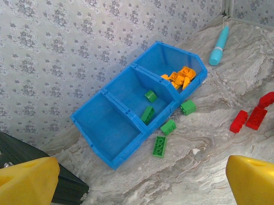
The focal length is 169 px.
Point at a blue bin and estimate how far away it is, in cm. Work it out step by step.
Position in the image: (129, 150)
Endpoints: (89, 145), (194, 53)
Span in the image = √((194 − 89)² + (145 − 53)²) = 140 px
True span ≈ 45.6 cm
Distance from the camera = focal length × true span / span in the image = 169 × 45.6 / 140 = 55.0 cm
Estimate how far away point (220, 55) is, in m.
0.640
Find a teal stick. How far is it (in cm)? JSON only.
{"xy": [219, 45], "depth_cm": 66.9}
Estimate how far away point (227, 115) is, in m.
0.529
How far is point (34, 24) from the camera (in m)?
0.482
